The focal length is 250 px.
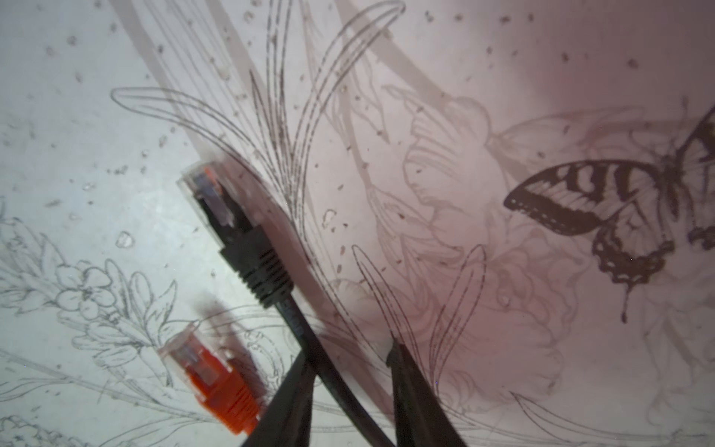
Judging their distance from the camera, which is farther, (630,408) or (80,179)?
(630,408)

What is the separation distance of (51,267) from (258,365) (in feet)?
0.259

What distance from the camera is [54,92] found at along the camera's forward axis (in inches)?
2.86

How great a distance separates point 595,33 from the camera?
0.221 feet

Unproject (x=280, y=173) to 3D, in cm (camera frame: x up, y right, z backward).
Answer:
(1.3, -2.2, -7.8)

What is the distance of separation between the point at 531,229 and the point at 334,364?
0.084 meters

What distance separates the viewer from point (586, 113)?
0.239 ft

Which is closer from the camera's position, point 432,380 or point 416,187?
point 416,187

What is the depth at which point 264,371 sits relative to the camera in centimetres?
9.9

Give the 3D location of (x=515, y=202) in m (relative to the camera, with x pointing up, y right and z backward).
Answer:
(0.005, 0.052, -0.080)

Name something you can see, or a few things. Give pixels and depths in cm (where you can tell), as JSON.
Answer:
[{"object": "orange plug", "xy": [209, 371], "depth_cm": 8.9}, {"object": "black cable", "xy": [305, 336]}, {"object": "black plug", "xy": [216, 205], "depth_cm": 8.1}]

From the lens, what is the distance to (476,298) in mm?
90

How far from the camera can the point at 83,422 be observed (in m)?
0.108

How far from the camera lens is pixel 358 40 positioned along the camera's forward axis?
6.8 centimetres

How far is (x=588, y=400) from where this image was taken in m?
0.102

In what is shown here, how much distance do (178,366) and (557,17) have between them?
155mm

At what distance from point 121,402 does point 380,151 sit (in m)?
0.141
